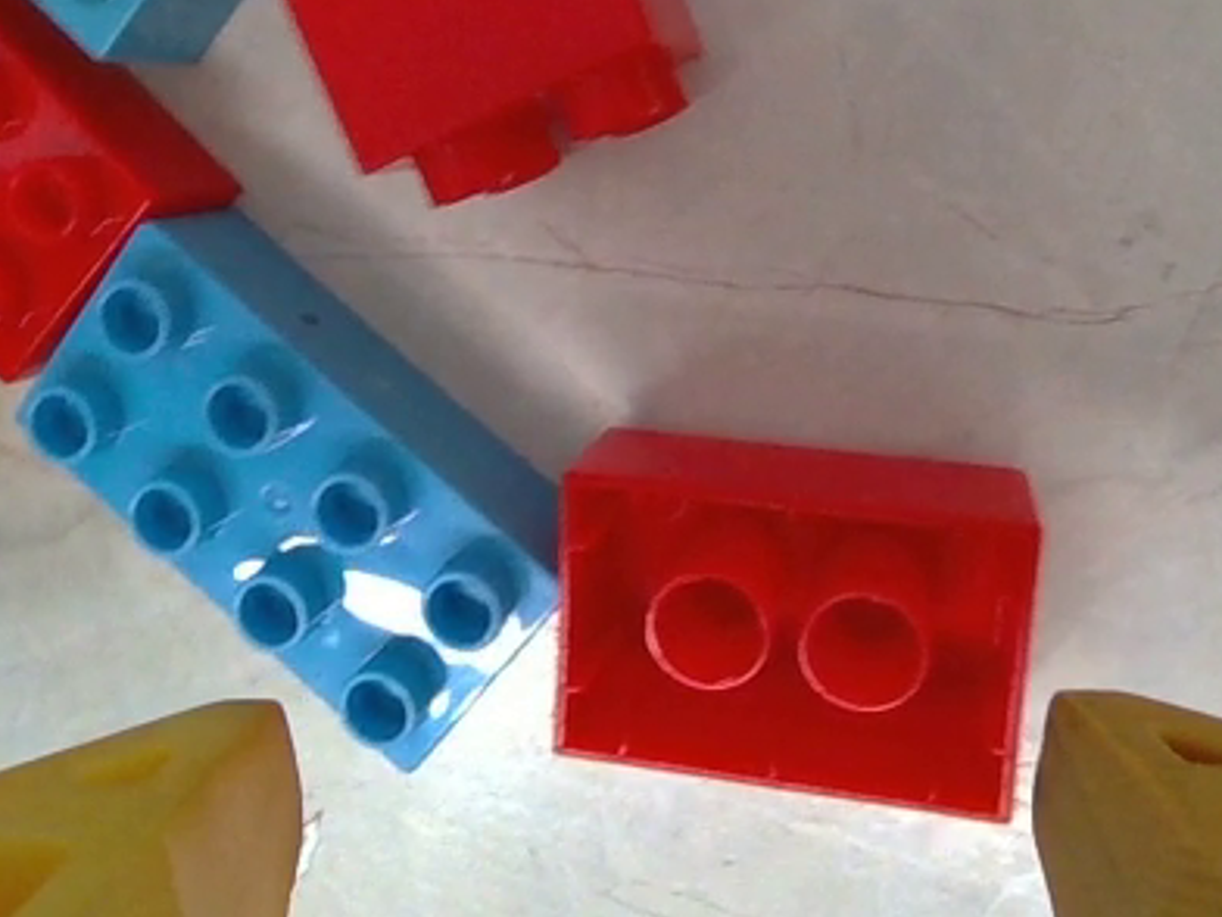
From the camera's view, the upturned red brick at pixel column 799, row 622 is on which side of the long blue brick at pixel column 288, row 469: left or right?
Right
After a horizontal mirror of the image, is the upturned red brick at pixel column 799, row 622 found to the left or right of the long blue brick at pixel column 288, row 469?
Left
